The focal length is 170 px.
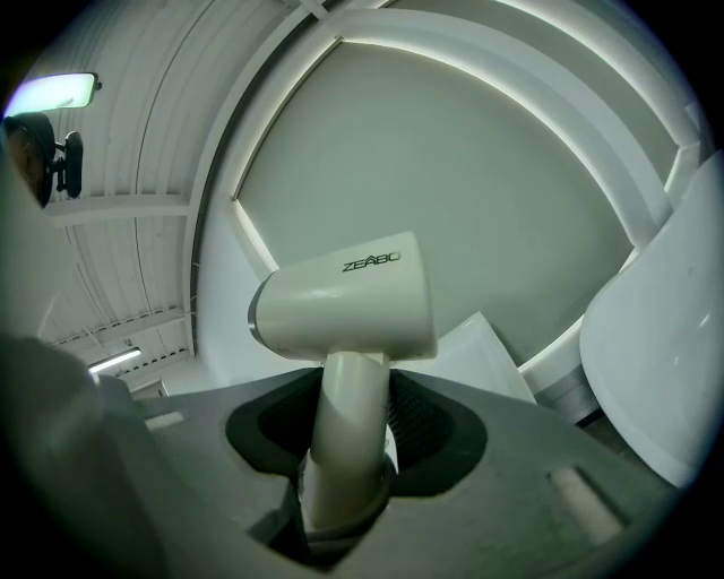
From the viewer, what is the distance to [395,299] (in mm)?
73

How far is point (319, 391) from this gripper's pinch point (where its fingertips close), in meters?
0.03

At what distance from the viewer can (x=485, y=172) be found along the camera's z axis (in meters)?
0.48

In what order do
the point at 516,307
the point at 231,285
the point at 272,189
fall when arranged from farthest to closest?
the point at 231,285
the point at 272,189
the point at 516,307

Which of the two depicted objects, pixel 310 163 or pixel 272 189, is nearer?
pixel 310 163

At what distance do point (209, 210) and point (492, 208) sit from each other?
2.08 meters

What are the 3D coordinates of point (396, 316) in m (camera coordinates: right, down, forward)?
(0.015, 0.012, 0.073)

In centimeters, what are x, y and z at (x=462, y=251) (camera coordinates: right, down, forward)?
(37.3, -13.7, 57.9)

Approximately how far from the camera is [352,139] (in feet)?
2.21

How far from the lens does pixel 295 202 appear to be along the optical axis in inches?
35.53

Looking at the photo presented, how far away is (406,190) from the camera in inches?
24.65

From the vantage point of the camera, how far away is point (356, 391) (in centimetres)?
7.6

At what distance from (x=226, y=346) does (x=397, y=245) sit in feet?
7.57

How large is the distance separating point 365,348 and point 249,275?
119.2cm

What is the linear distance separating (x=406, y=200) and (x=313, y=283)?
681 mm

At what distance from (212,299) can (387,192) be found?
2.04 meters

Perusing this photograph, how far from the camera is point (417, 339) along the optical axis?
0.07 m

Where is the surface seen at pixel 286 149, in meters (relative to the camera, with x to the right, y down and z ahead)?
(-0.485, -0.891, 0.868)

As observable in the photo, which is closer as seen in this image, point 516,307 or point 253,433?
point 253,433

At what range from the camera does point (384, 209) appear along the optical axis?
68.6 cm

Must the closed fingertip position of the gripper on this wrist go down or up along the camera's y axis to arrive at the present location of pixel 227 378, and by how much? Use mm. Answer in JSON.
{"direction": "down", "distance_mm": 1333}

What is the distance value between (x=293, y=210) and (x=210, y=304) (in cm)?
165.6

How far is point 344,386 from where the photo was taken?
0.253 ft

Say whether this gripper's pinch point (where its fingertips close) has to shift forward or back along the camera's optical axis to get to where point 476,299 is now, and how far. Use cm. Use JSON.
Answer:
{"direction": "forward", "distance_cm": 47.7}

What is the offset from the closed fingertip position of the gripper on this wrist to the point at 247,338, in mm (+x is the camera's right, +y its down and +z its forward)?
(-953, 369, 1132)

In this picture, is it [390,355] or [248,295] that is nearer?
[390,355]

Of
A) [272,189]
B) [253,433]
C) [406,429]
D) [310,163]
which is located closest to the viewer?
[253,433]
